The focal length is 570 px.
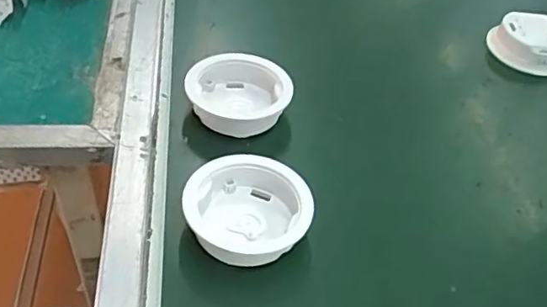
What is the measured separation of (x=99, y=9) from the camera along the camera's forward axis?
507 millimetres

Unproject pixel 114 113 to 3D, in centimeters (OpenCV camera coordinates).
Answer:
(-11.5, -2.9, 41.2)

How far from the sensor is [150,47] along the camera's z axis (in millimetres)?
441

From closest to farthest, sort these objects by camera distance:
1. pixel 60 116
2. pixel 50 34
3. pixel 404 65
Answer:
1. pixel 60 116
2. pixel 50 34
3. pixel 404 65

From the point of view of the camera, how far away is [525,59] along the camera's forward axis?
1.627 ft

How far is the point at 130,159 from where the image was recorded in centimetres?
35.3

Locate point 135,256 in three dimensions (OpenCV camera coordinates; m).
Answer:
(-0.075, 0.056, 0.308)

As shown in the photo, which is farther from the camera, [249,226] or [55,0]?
[55,0]

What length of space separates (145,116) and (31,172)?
108 millimetres

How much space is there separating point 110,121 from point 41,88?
0.067 metres

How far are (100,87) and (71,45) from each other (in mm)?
59

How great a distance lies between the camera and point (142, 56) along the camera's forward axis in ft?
1.406

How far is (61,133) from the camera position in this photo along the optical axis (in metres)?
0.392

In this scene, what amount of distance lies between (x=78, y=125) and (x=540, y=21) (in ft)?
1.353

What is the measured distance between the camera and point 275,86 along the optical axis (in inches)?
16.15

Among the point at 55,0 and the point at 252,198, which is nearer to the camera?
the point at 252,198

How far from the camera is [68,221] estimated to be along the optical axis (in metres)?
0.481

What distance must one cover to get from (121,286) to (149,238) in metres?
0.042

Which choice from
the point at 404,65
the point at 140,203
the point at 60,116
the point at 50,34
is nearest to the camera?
the point at 140,203

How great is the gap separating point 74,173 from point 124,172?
0.109 meters

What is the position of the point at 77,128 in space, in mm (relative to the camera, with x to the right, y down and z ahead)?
(-136, -17, 396)

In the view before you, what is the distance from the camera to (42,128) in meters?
0.393
